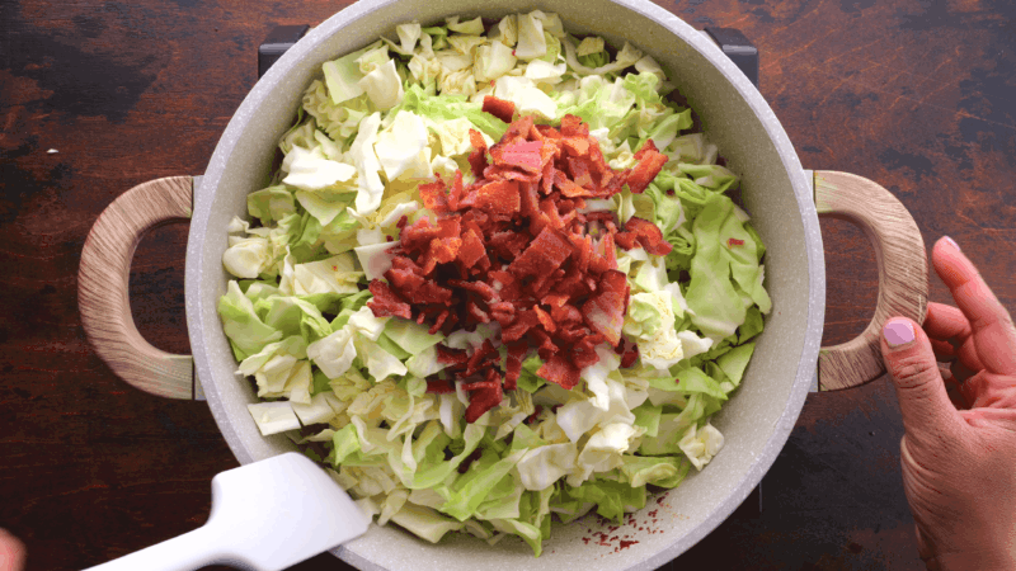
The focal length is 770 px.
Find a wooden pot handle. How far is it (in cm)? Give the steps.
Location: (116, 278)
Endpoints: (131, 189), (133, 385)
Apparent size = √((133 − 131)² + (385 − 189)²) = 196 px
True size ≈ 9.1 cm
Depth = focal length × true size / apparent size = 770 × 9.1 / 196 = 35.8 cm
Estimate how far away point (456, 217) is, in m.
0.339
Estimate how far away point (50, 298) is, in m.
0.470
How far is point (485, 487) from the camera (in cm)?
35.8
